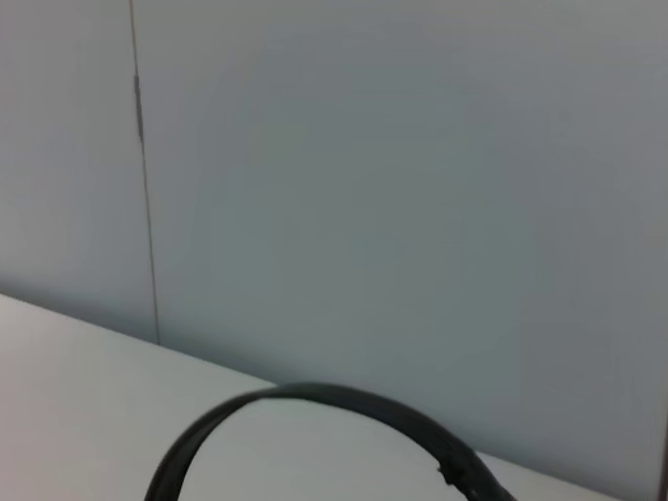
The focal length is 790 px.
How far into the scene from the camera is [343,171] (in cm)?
50.1

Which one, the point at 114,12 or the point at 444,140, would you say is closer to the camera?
the point at 444,140

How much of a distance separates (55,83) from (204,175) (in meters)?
0.164

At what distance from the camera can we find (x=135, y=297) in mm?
657

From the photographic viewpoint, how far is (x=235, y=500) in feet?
1.390

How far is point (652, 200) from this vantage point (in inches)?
15.33

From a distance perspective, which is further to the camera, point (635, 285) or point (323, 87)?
point (323, 87)

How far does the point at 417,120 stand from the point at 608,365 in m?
0.173

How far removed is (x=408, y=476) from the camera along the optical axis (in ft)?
1.464

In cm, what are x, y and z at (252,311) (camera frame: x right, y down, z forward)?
(-5.9, 4.5, 58.1)

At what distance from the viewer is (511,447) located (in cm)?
47.6

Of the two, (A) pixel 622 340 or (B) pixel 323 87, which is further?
(B) pixel 323 87

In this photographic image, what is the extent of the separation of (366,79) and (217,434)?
9.26 inches

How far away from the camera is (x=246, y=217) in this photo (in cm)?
56.1

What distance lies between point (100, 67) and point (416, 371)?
0.331 metres

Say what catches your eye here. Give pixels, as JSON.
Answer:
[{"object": "handle", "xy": [356, 400]}]

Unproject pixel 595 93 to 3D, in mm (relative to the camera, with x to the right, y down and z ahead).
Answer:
(129, -78, 394)

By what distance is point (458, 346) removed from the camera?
1.577ft
